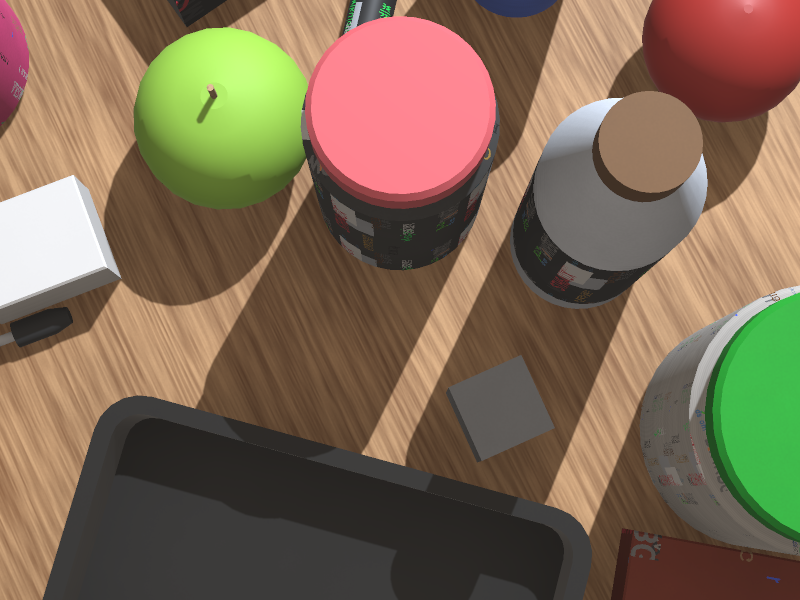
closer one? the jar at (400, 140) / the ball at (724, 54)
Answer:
jar
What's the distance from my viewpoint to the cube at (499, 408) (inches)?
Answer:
20.1
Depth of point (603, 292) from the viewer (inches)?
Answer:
19.7
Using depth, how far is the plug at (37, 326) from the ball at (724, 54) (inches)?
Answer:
11.1
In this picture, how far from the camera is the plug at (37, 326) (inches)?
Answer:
21.0
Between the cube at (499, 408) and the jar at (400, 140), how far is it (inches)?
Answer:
5.1
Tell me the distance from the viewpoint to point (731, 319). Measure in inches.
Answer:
17.6
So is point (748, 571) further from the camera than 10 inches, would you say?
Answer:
Yes
